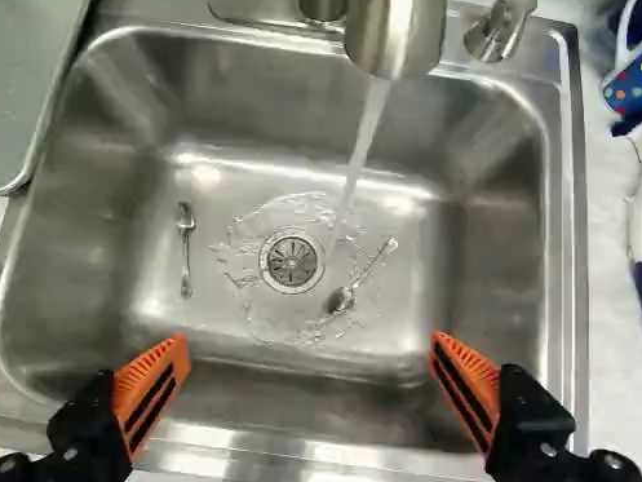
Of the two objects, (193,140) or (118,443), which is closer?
(118,443)

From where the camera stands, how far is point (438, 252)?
52.2 cm

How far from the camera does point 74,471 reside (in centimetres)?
8.8

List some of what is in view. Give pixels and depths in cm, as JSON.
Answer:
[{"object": "sink", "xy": [488, 257], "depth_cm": 42.2}]

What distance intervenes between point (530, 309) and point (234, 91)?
1.466 ft

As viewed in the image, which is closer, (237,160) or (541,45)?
(541,45)

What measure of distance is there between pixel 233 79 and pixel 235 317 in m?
0.35

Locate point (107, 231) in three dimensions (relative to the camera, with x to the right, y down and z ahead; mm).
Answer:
(-303, -13, 427)

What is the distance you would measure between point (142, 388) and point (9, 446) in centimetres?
26.9

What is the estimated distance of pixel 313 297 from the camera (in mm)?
521

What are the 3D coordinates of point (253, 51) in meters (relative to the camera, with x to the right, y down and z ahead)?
(-0.079, -0.220, 0.376)

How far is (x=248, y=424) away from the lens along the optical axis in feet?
0.93

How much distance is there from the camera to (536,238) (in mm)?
348

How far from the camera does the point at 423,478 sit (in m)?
0.27

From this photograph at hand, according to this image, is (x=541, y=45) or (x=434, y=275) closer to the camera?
(x=541, y=45)

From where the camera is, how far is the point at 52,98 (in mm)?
307

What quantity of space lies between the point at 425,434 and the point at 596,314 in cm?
21.7

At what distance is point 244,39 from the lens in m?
0.37
